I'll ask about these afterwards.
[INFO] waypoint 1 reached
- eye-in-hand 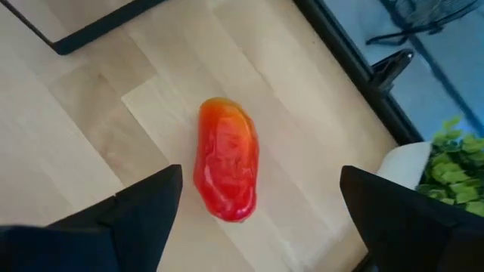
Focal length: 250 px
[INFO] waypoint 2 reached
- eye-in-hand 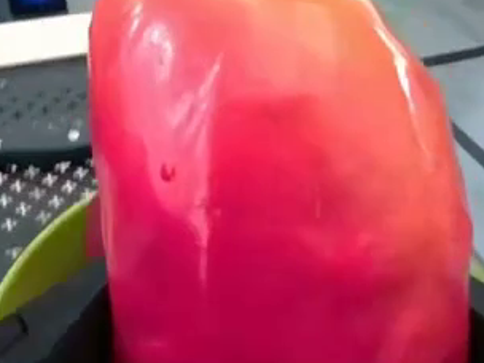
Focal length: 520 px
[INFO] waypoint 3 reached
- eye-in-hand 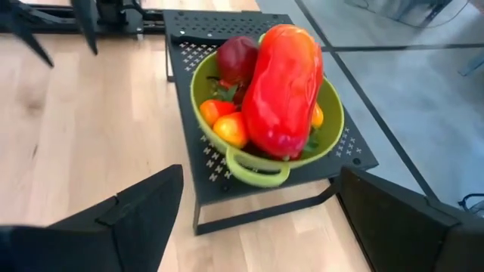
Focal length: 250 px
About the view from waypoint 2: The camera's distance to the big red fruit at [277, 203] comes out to 0.07 m.
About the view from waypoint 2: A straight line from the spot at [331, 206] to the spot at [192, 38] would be 0.03 m long.
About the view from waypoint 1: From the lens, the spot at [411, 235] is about 0.07 m away.
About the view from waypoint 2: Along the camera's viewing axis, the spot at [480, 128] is 2.00 m out.
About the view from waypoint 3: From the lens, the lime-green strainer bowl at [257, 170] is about 0.20 m away.
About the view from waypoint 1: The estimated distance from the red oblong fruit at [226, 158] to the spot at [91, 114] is 0.14 m.
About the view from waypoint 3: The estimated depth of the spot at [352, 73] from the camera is 2.06 m.
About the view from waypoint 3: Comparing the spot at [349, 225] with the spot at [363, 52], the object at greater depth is the spot at [363, 52].
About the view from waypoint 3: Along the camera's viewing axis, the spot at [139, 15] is 0.57 m out.
